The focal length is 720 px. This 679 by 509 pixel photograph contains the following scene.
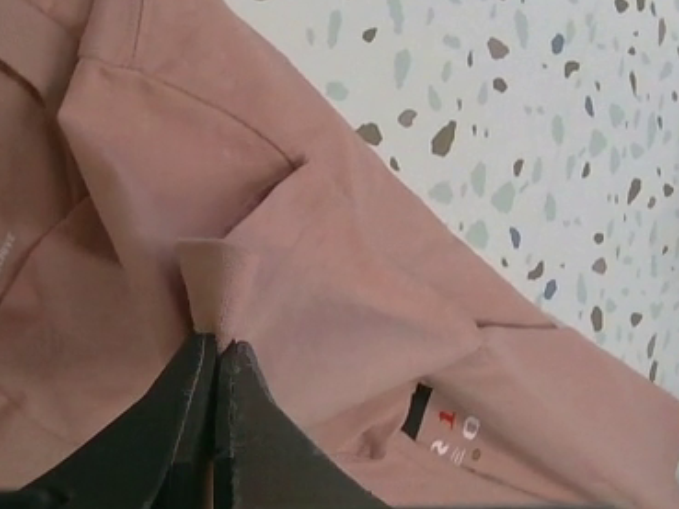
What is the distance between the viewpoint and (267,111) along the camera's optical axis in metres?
0.29

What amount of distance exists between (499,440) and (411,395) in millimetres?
97

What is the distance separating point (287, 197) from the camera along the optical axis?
0.974 feet

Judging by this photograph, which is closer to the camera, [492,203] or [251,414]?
[251,414]

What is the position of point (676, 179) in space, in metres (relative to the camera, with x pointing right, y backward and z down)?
(0.269, -0.606, -0.061)

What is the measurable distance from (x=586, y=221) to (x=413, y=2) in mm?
220

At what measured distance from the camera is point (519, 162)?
1.466 ft

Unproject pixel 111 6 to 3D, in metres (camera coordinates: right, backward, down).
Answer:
(-0.078, -0.236, -0.085)

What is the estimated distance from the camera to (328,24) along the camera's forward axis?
0.33 meters

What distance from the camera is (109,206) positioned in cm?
23.2

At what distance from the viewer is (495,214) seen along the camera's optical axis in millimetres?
435

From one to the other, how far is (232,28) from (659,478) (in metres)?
0.45

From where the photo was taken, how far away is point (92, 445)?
0.285 ft

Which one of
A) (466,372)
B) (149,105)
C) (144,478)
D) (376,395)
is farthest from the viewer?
(466,372)

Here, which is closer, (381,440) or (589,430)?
(381,440)

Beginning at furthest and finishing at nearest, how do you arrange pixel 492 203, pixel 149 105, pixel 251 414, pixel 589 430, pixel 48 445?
pixel 589 430
pixel 492 203
pixel 149 105
pixel 48 445
pixel 251 414

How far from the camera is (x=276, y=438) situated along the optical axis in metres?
0.09

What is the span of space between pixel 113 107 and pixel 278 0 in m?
0.10

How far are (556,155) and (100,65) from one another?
32.6 centimetres

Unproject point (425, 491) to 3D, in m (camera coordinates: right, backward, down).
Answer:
(0.046, -0.403, 0.129)

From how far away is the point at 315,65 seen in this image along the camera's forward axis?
325 millimetres

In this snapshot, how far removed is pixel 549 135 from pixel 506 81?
5.7 cm
